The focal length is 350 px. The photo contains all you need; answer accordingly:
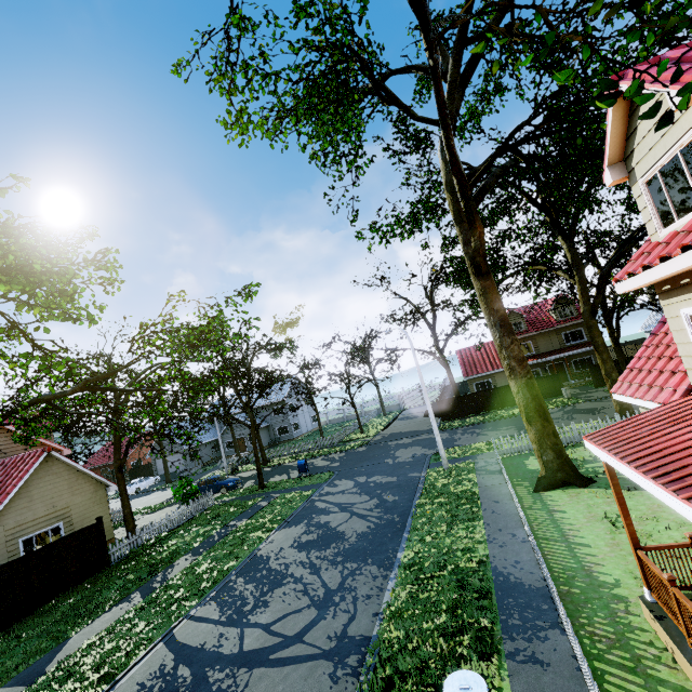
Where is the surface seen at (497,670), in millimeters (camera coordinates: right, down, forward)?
(2782, 5950, 6336)

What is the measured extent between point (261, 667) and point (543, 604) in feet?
22.0

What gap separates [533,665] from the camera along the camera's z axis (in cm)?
634

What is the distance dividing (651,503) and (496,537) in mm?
4626

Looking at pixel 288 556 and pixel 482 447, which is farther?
pixel 482 447

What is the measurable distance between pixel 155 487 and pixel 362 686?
4374 cm

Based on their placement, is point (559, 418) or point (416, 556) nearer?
point (416, 556)

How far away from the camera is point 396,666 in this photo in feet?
23.7

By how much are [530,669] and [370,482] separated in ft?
48.8

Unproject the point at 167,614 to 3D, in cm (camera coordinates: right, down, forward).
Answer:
(-599, 899, 1158)

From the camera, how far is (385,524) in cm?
1435

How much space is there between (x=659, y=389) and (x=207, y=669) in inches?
528

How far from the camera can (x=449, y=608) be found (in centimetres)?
838

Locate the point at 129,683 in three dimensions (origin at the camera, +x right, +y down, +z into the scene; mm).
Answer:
(-5561, 8667, 8875)

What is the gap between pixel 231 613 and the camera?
1080 centimetres

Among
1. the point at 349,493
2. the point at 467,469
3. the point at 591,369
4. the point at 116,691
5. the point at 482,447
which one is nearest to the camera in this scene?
the point at 116,691

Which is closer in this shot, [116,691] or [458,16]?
[458,16]

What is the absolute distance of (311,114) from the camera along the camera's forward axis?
54.7 feet

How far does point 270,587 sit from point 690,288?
13.7 m

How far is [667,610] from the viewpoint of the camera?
5969 mm

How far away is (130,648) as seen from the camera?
10266mm

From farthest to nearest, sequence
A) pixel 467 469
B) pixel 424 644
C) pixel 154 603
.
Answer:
pixel 467 469 > pixel 154 603 > pixel 424 644

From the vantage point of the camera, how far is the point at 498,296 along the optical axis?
49.2 feet
